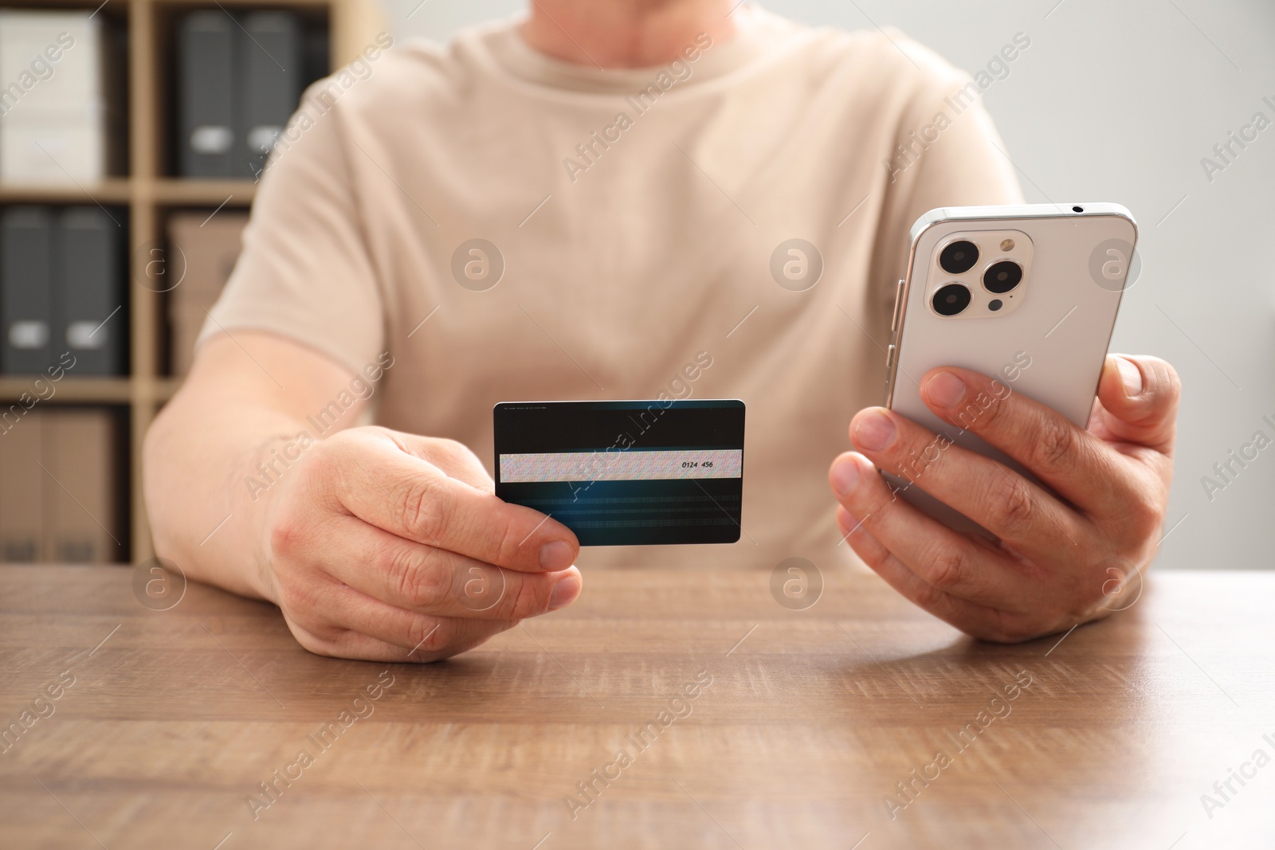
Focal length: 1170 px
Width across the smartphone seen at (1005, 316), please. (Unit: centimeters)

Roughly 8.2 cm.

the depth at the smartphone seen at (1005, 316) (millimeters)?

Around 426 mm.

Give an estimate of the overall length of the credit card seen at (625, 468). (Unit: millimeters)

It's about 84 mm long.

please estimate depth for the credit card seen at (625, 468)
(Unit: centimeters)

I'd say 39.2 cm.

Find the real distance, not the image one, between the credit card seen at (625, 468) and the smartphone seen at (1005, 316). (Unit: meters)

I get 0.152 m.

